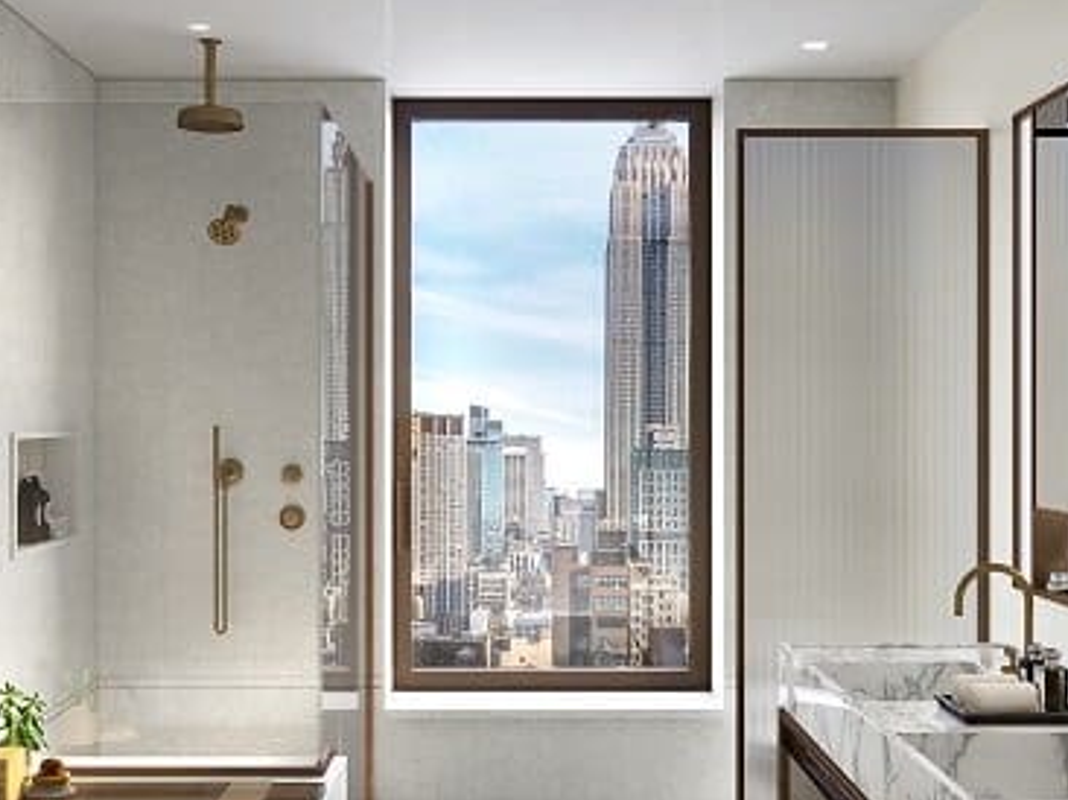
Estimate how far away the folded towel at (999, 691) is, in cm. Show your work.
Endpoints: (946, 691), (1040, 691)
Actual span ~ 19.4 cm
Apparent span = 1040 - 946 = 94 px
Focal length ~ 1600 px
Distance = focal length * actual span / apparent span = 1600 * 19.4 / 94 = 330.2 cm
